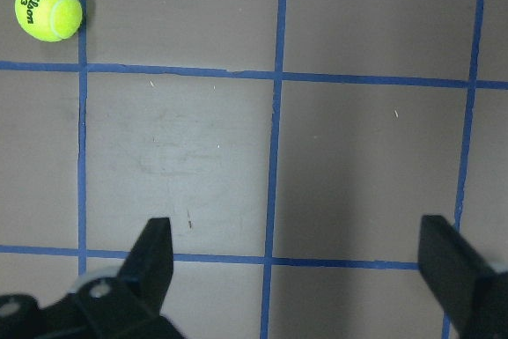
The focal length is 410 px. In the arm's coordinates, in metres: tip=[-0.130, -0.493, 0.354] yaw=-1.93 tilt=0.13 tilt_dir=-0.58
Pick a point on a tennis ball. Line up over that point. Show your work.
Tennis ball: at (47, 6)
Where the gripper would land: (273, 133)
Error right in the image ≈ -0.242 m
Error up in the image ≈ 0.145 m
Image right, in the arm's axes = (cos(yaw), sin(yaw)) = (cos(-1.93), sin(-1.93)) = (-0.352, -0.936)
Image up, in the arm's axes = (-sin(yaw), cos(yaw)) = (0.936, -0.352)
Move = error right × image right + error up × image up = -0.242 × (-0.352, -0.936) + 0.145 × (0.936, -0.352) = (0.221, 0.175) m
Target = tip + move = (-0.130, -0.493) + (0.221, 0.175) = (0.091, -0.318) m
Distance to move = √(0.221² + 0.175²) = 0.282 m
Lined up already (within 0.02 m)? 0.282 ≥ 0.02, so no
